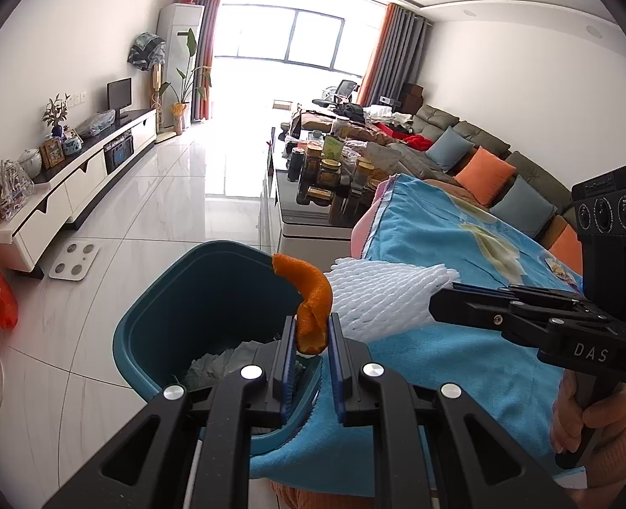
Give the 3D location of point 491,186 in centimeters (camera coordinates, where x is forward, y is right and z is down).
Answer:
(151.0, 132.6, -50.8)

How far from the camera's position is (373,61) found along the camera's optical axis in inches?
107.53

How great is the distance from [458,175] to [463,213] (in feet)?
5.719

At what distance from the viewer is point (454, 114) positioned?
235.9 cm

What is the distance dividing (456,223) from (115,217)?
174.5 cm

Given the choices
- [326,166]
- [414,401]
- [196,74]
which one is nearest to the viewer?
[414,401]

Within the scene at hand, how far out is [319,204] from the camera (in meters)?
1.023

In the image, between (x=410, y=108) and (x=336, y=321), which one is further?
(x=410, y=108)

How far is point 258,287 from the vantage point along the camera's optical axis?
30.8cm

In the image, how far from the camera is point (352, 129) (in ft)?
7.051

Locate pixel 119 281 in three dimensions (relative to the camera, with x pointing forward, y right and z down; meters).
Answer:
(0.941, -0.907, 0.124)

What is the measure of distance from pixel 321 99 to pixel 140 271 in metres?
3.678

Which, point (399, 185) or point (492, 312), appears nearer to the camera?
point (492, 312)

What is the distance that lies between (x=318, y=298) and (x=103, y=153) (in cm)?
202.3

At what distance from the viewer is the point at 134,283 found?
0.962 m

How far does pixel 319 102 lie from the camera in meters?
3.386

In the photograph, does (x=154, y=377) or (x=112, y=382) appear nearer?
(x=154, y=377)

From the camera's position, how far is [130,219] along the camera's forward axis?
1.281 metres

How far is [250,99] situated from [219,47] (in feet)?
4.154

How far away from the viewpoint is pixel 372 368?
7.9cm

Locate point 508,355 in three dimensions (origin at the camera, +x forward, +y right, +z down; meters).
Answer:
(0.185, 0.196, 0.100)

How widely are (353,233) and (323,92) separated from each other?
4258mm

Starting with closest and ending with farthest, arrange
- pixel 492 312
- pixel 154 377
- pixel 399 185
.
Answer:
1. pixel 492 312
2. pixel 154 377
3. pixel 399 185
